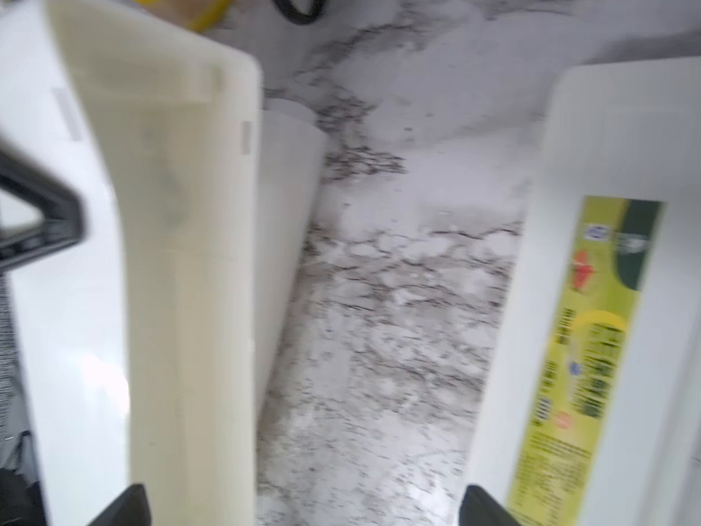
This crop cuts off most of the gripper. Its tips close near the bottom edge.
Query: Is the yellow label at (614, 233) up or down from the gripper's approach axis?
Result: up
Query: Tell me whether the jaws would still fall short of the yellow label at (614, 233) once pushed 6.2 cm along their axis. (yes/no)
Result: yes
